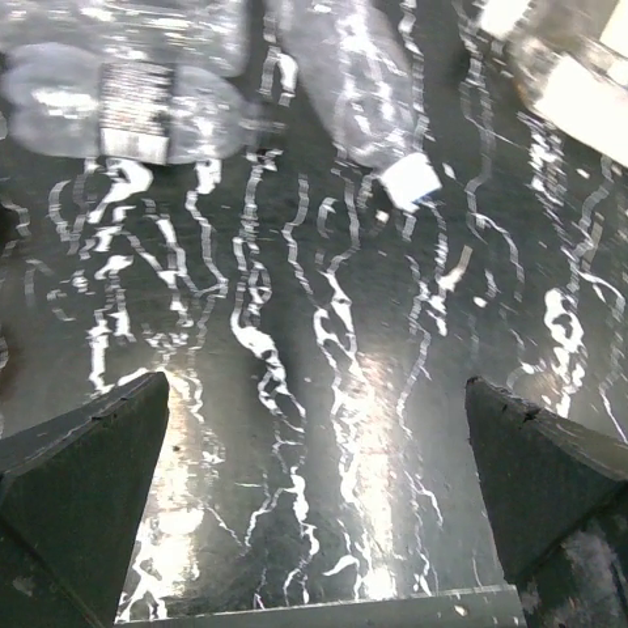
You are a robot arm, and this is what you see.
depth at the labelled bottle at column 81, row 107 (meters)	0.279
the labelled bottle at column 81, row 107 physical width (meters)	0.053
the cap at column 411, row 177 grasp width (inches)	1.2
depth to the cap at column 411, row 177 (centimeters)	31.3
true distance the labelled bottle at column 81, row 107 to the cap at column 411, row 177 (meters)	0.193
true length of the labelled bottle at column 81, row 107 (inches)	5.3
